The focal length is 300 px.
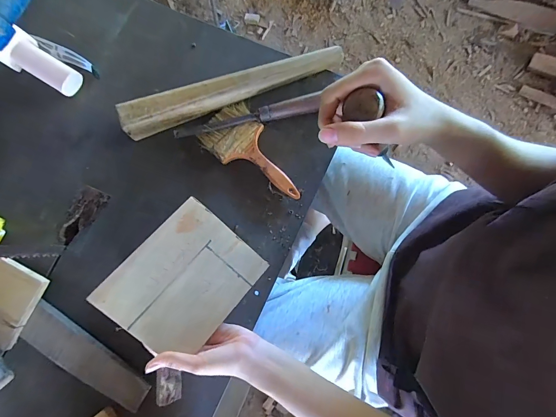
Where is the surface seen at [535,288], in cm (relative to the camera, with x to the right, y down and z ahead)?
(20.4, 6.4, 23.8)

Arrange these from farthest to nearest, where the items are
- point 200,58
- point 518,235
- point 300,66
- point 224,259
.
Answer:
point 200,58 > point 300,66 > point 224,259 > point 518,235

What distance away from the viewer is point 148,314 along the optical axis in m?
0.369

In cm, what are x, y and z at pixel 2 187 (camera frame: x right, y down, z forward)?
(-43.6, -3.4, 47.2)

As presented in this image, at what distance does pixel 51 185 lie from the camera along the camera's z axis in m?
0.485

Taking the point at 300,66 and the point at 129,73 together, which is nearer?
the point at 300,66

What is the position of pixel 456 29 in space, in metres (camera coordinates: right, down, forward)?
(0.827, -0.827, 1.382)

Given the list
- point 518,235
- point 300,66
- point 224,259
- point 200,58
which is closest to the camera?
point 518,235

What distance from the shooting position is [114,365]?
1.375 ft

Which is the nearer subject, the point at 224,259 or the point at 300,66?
the point at 224,259

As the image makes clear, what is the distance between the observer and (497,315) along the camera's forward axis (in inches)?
10.10

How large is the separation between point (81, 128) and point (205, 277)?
0.350 meters

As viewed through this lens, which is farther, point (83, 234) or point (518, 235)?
point (83, 234)

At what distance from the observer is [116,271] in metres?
0.375

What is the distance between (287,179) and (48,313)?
1.323 ft

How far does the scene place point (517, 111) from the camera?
1.281 metres

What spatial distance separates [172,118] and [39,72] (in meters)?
0.243

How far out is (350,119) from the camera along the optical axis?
0.242 m

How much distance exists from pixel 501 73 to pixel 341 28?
73.6cm

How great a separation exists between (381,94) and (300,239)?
43.5cm

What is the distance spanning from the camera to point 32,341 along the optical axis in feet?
1.419

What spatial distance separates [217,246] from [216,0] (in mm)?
1532

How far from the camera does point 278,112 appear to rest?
47.0 centimetres
